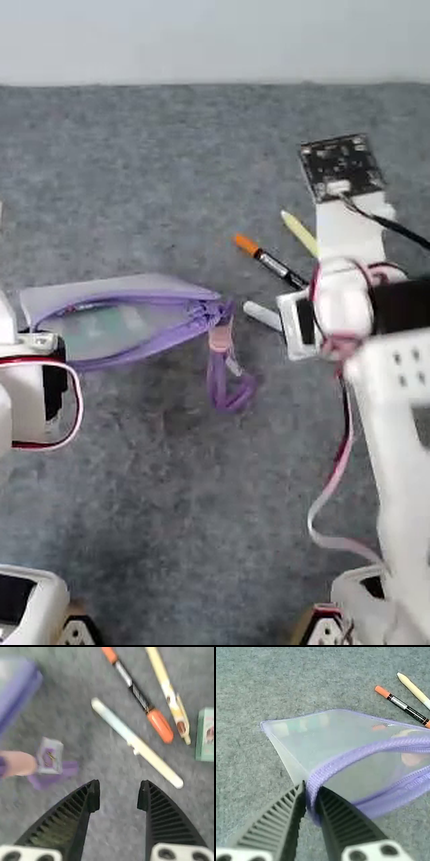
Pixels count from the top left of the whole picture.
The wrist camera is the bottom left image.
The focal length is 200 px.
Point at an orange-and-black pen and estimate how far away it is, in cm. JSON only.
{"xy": [137, 694], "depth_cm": 23.6}
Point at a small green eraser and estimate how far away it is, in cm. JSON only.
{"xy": [207, 734], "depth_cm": 22.7}
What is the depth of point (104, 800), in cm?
23.9
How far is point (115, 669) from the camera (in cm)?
24.3
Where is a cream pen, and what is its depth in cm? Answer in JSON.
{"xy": [169, 695], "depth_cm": 23.3}
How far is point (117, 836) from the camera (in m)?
0.240
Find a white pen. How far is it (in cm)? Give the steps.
Location: (135, 742)
Opposite edges: (91, 701), (181, 788)
Apparent size = √((181 − 91)² + (788 − 701)²) = 125 px
True size ≈ 14.8 cm
Distance from the camera = focal length × true size ÷ apparent size = 200 × 14.8 ÷ 125 = 23.7 cm
